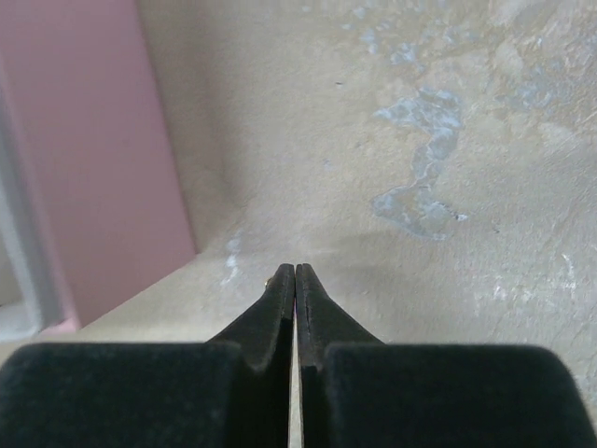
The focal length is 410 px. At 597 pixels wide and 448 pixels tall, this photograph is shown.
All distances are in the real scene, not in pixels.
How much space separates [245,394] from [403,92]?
140mm

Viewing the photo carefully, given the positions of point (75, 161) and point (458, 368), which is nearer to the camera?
point (458, 368)

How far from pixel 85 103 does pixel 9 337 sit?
76 mm

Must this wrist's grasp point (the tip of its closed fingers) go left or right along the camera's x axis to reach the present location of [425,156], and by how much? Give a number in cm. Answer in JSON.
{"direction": "right", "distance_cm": 5.1}

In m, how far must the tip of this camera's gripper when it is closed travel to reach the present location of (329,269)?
0.032

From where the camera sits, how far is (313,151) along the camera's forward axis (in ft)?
0.554

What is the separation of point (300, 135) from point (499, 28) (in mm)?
82

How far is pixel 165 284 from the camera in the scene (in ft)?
0.654

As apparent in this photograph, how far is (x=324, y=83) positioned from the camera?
0.533 feet

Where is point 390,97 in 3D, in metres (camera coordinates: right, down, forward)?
(0.036, -0.049, 0.158)

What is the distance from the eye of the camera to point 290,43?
0.162m

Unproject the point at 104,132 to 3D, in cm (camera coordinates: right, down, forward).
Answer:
(-6.8, -3.2, 14.1)

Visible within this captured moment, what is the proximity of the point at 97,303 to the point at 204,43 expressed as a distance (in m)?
0.112

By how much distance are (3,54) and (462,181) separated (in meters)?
0.153

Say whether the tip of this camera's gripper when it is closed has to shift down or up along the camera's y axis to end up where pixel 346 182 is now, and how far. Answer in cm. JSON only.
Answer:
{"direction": "up", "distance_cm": 3.5}

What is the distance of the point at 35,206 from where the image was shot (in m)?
0.111

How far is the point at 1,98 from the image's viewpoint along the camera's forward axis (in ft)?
0.349

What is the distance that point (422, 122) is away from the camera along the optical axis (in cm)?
15.7

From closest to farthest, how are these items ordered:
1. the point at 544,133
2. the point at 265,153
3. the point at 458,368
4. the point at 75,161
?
1. the point at 458,368
2. the point at 75,161
3. the point at 544,133
4. the point at 265,153

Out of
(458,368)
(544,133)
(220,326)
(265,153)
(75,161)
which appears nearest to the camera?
(458,368)

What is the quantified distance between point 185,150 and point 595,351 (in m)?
0.191

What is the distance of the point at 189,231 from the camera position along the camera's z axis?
0.616 feet

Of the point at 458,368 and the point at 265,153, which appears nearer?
the point at 458,368

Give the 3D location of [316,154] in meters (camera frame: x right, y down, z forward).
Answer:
(0.008, -0.029, 0.169)

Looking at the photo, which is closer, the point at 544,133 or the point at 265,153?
the point at 544,133

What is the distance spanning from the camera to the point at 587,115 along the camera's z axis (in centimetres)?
14.4

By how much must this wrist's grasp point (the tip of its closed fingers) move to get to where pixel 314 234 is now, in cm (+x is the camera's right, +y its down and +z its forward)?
(0.8, -1.3, 2.7)
